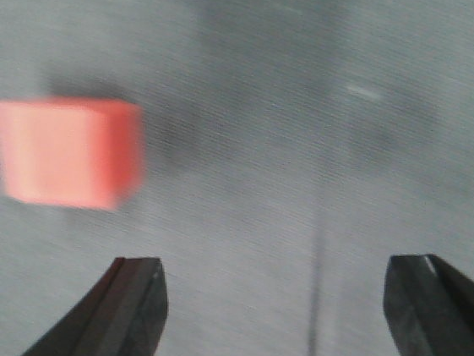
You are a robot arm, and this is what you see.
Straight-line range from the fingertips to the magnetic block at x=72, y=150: 3.5 in.
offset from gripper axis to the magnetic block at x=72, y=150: Left 2.9 in / up 0.9 in.
